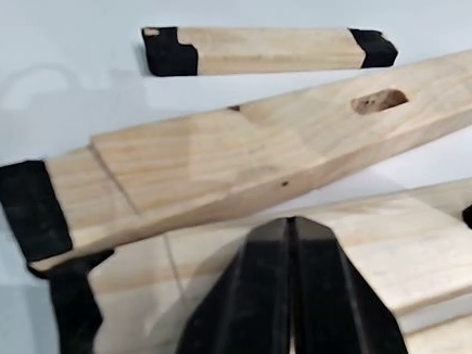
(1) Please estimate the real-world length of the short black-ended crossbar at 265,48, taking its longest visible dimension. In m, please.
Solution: approximately 0.137 m
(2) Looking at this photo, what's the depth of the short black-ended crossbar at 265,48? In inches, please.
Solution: approximately 6.6 in
